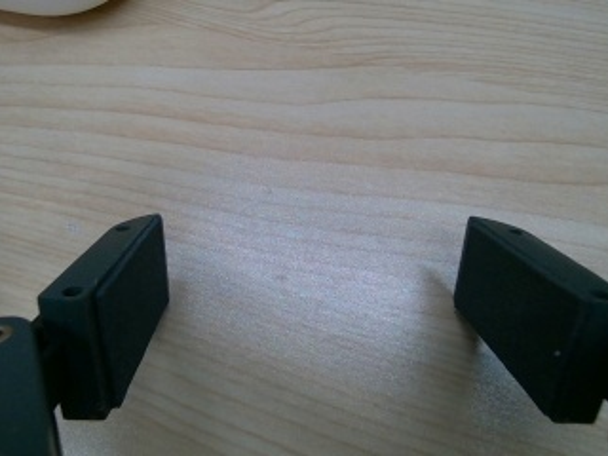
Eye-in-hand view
**Question:** From the camera, how far is the surface at (561, 413)? Report lengths in centimetres. Leave out the unit.
**Answer:** 6.8

**Question:** Find the depth of the surface at (346, 95). Report lengths in centimetres. Leave out the unit.
**Answer:** 13.5

**Question:** Checking: how far is the surface at (265, 373) from my camera right now? Report lengths in centimetres. Leave out the unit.
**Answer:** 9.3

**Question:** Say the depth of the surface at (105, 192). Report lengths in centimetres. Leave out the unit.
**Answer:** 11.2

**Question:** How far off is the surface at (31, 272) from whoever took this picture? Report lengths in centimetres. Leave out the unit.
**Answer:** 10.0

**Question:** Can you tell how far the surface at (282, 145) is from the camera? Report lengths in centimetres. Leave out the unit.
**Answer:** 12.4

**Question:** Is the surface at (468, 52) nearer than 30 cm to the camera or not? (Y/N)
**Answer:** Y

